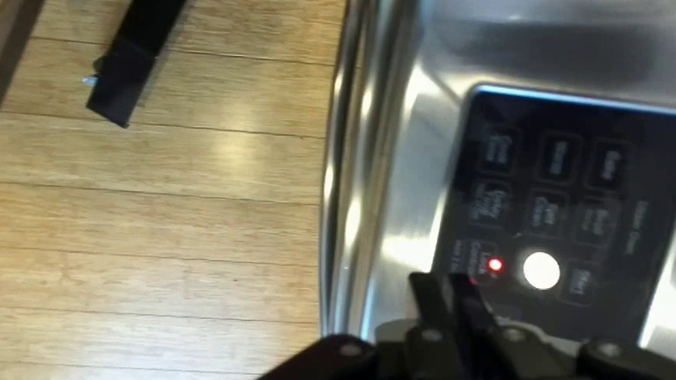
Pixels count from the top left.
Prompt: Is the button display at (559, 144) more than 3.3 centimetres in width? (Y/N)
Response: N.

